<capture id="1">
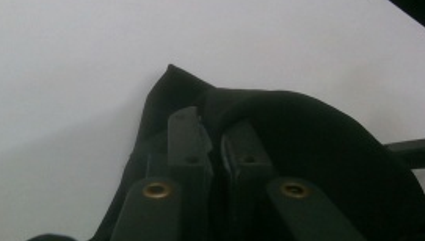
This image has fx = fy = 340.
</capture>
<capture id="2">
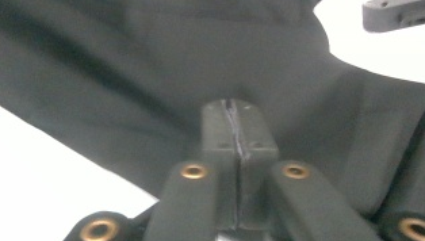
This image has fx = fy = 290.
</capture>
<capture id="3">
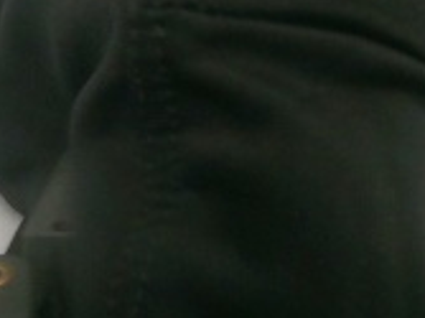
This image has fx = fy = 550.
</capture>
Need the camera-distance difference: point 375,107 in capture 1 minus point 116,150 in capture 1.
Roughly 13.8 centimetres farther from the camera.
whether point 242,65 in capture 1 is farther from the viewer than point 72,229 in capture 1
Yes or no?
yes
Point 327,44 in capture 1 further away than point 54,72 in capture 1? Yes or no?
yes
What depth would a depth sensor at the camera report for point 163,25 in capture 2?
I'd estimate 16.3 centimetres.
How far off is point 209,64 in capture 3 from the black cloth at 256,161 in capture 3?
1.4 centimetres or so.
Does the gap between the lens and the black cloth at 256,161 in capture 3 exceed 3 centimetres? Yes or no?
yes
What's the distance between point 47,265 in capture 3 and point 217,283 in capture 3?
Close to 2.7 centimetres.
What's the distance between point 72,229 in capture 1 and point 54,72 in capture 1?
I'd say 10.8 centimetres.
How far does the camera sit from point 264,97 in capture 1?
I'd estimate 12.7 centimetres.
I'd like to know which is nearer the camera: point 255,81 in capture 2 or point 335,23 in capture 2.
Going with point 255,81 in capture 2.
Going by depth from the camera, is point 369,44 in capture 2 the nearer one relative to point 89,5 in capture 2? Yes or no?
no
